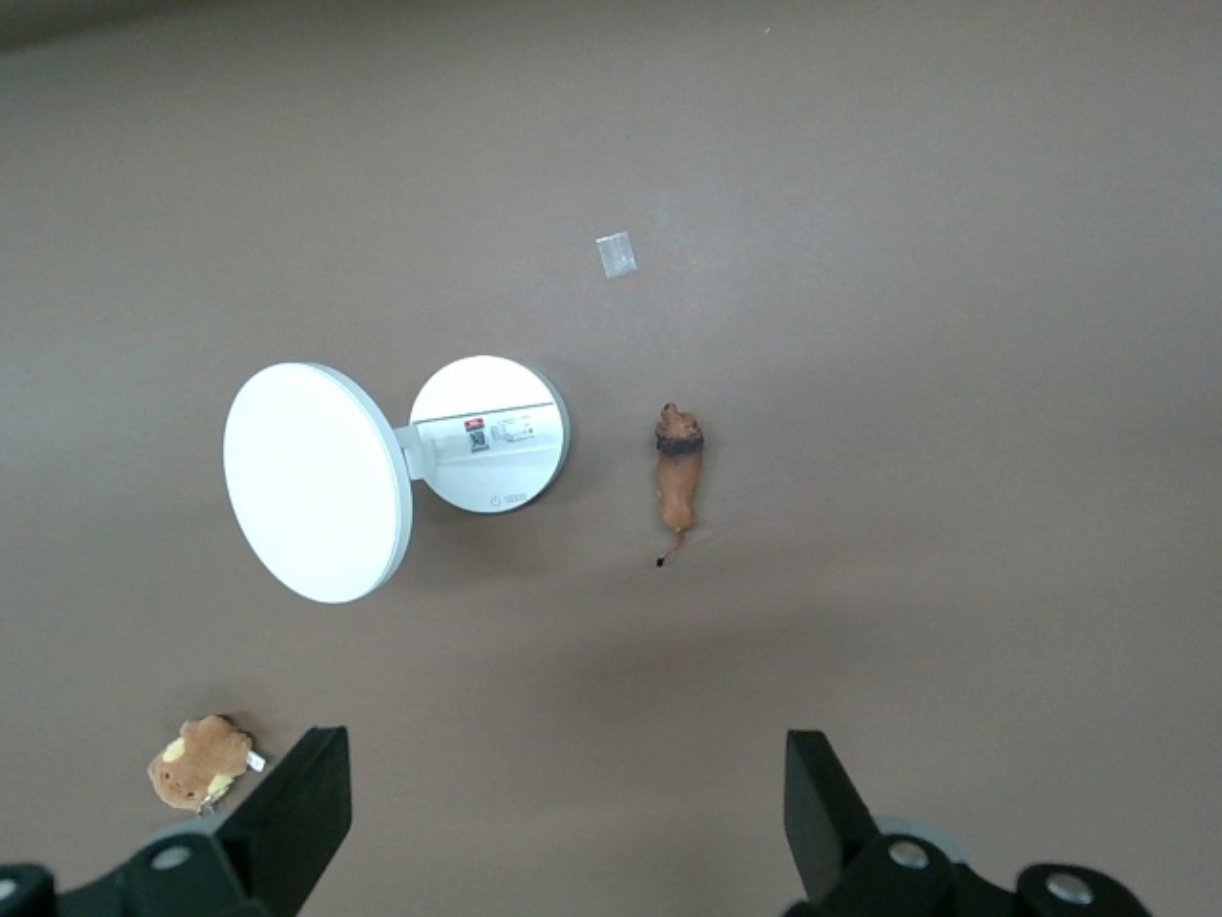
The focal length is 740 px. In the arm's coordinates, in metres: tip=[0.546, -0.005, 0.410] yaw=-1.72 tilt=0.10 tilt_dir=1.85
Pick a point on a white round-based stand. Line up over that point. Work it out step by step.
White round-based stand: at (319, 469)
Going straight down, the gripper lands at: (651, 478)
Offset right in the image ≈ -0.143 m
Offset up in the image ≈ 0.040 m
Image right, in the arm's axes = (cos(yaw), sin(yaw)) = (cos(-1.72), sin(-1.72)) = (-0.149, -0.989)
Image up, in the arm's axes = (-sin(yaw), cos(yaw)) = (0.989, -0.149)
Move = offset right × image right + offset up × image up = -0.143 × (-0.149, -0.989) + 0.040 × (0.989, -0.149) = (0.061, 0.135) m
New position = tip + move = (0.546, -0.005) + (0.061, 0.135) = (0.607, 0.130) m
Distance to move = √(0.061² + 0.135²) = 0.148 m
Lined up to begin with (within 0.02 m)? 0.148 ≥ 0.02, so no
